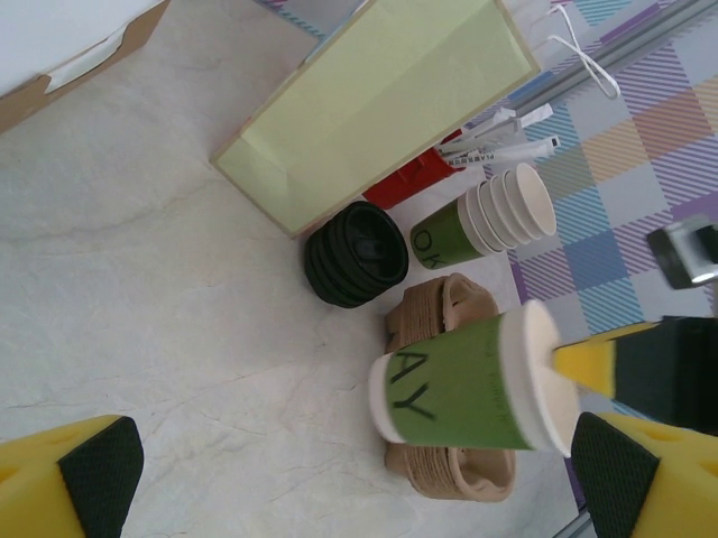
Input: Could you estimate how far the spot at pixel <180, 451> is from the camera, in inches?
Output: 12.2 inches
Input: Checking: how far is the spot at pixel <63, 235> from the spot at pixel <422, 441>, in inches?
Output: 11.1 inches
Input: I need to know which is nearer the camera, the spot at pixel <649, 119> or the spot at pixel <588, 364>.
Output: the spot at pixel <588, 364>
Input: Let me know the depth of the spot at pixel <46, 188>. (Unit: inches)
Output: 12.0 inches
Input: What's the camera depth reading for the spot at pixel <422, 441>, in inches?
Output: 11.3 inches
